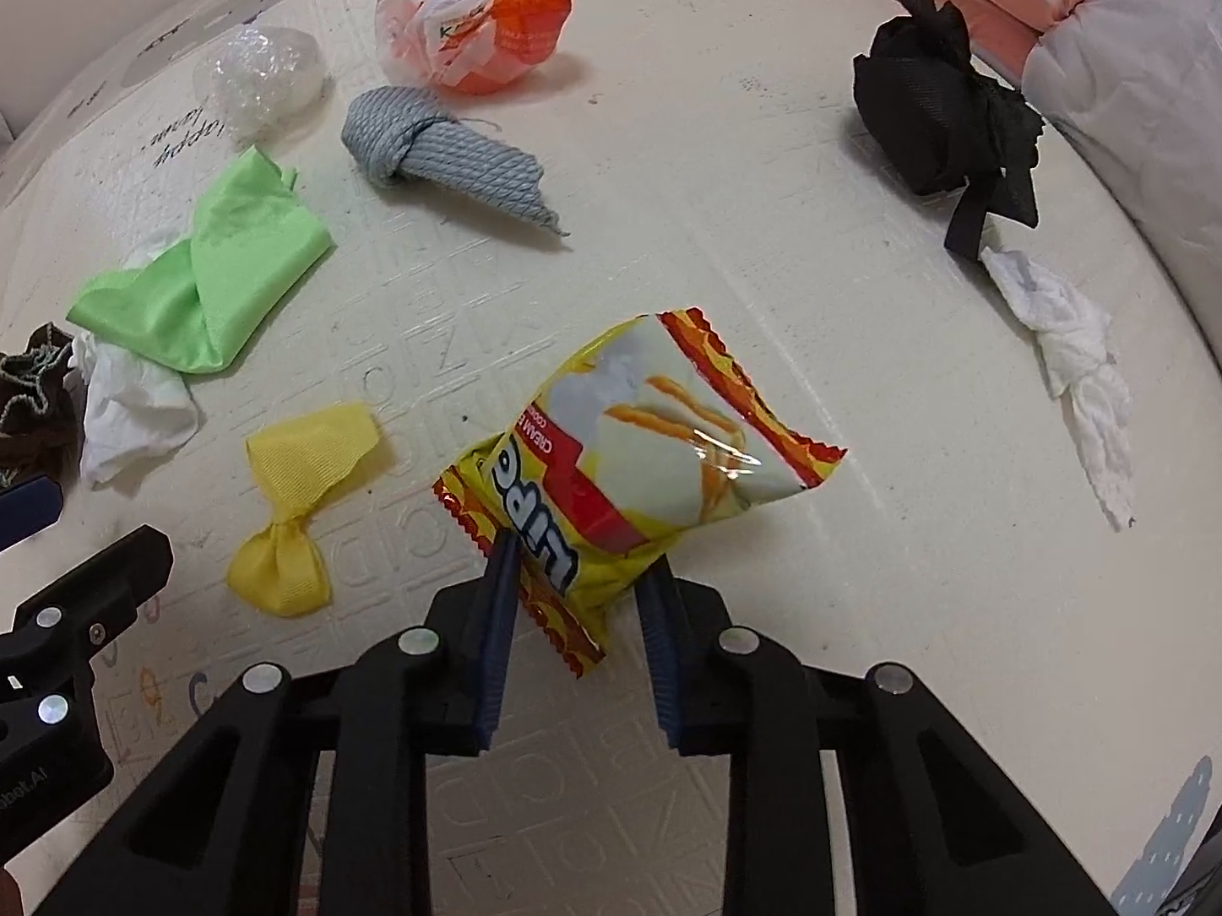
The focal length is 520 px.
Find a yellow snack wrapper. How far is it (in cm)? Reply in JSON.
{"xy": [649, 437], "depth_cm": 9.2}
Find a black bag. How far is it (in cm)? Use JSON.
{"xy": [949, 128], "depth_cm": 14.5}
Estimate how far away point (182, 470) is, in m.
0.149
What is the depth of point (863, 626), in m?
0.120
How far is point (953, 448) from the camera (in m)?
0.139
